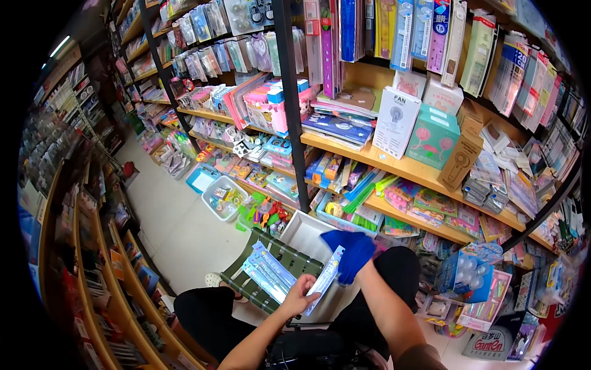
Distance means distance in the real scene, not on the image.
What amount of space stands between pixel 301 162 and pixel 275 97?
0.875ft

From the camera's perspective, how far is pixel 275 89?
0.503m

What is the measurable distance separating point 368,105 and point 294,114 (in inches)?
8.64

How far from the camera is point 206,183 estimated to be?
1234mm

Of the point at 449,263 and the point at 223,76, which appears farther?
the point at 223,76

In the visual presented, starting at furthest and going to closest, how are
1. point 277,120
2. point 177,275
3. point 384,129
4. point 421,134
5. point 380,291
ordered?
point 177,275 → point 277,120 → point 384,129 → point 421,134 → point 380,291

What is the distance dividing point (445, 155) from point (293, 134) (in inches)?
18.35

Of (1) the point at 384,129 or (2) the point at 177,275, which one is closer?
(1) the point at 384,129

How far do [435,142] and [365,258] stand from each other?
35.8cm

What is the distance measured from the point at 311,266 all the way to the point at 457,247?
775mm

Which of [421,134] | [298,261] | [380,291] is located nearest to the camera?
[380,291]

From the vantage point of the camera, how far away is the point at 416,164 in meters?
0.480

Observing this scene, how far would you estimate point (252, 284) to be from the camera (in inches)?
22.53

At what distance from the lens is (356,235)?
499mm

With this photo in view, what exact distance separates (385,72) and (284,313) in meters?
0.788

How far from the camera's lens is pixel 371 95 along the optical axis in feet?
1.820

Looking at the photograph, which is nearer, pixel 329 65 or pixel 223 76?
pixel 329 65

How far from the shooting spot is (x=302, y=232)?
3.355 feet

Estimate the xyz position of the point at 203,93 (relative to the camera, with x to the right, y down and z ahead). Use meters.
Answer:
(-0.529, -0.466, 0.779)

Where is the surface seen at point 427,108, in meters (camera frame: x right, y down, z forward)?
(0.337, -0.214, 0.419)

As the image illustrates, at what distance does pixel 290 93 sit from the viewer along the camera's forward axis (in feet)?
1.509

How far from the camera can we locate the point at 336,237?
496 millimetres

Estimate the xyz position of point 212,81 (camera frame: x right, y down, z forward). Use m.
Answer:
(-0.619, -0.683, 1.001)
